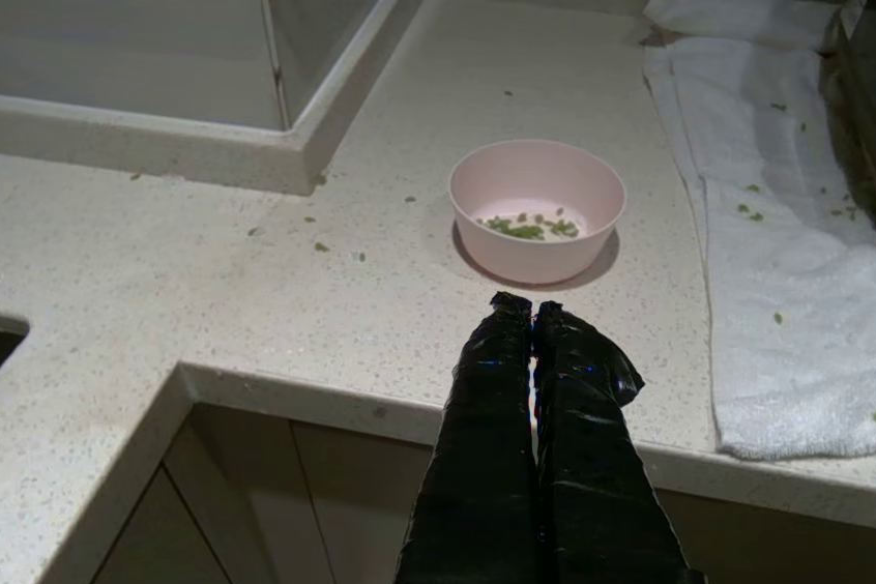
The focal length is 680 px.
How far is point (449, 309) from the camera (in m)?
0.439
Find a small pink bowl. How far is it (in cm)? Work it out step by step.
Position in the image: (522, 177)
Edges: (456, 212), (622, 212)
Apparent size = 622 − 456 = 166 px
Physical size ≈ 11.5 cm
Distance = focal length × physical size ÷ apparent size = 680 × 11.5 ÷ 166 = 47.1 cm
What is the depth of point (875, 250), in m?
0.476
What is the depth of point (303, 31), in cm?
48.8
